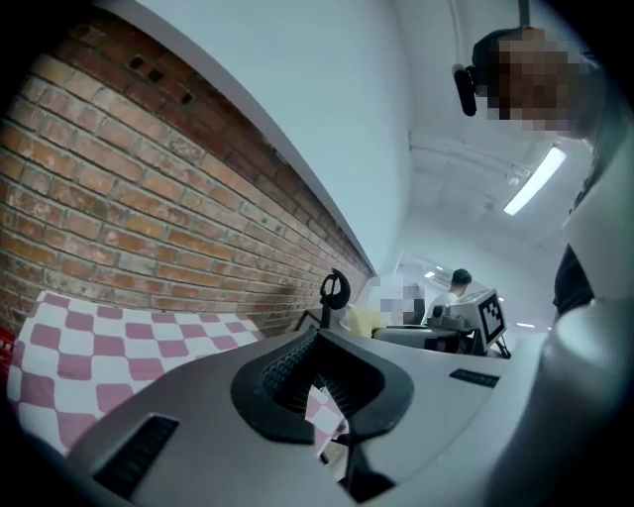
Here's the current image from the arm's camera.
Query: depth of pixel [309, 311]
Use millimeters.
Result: 1192 mm
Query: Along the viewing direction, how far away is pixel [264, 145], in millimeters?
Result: 442 mm
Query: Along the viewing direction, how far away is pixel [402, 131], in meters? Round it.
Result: 1.02 m
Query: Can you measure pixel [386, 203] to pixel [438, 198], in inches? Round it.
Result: 70 in
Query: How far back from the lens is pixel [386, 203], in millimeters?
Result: 1319 mm
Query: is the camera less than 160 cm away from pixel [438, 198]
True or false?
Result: false
